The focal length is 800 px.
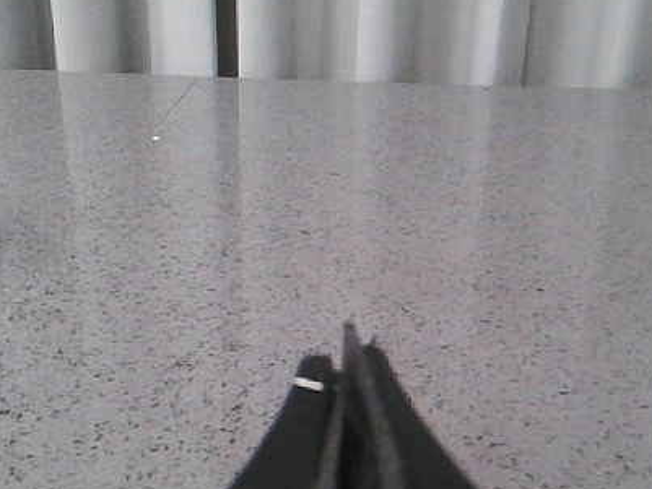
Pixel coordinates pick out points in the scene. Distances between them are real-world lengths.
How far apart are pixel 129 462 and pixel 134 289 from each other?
0.117m

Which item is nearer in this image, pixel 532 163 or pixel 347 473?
pixel 347 473

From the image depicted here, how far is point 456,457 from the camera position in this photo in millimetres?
266

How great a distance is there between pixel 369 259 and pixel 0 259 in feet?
0.587

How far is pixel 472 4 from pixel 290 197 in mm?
339

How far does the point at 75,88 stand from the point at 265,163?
0.843ft

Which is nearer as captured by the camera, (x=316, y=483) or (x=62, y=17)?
(x=316, y=483)

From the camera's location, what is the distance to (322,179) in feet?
1.644

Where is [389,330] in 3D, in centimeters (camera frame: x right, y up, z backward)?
(2.7, -3.6, -33.8)

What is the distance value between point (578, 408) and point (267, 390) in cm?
11.2

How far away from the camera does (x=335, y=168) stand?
0.521 meters

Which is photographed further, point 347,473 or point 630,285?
point 630,285

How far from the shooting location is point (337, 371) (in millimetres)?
113

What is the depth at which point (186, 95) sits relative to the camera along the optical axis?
0.687 metres

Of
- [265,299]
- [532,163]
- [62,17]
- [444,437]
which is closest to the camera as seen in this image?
[444,437]

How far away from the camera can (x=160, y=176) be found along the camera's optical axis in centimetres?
50.1

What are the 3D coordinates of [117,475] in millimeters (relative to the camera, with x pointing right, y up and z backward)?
(-65, -71, -256)

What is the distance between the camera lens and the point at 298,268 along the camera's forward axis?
1.270 ft

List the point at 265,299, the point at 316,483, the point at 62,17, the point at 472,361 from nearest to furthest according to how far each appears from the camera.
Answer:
the point at 316,483, the point at 472,361, the point at 265,299, the point at 62,17

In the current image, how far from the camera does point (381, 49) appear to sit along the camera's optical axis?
72.4 centimetres

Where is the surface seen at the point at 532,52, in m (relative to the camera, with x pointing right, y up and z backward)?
(0.194, 0.180, -0.744)

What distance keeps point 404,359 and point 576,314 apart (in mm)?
89

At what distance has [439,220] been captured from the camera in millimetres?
446
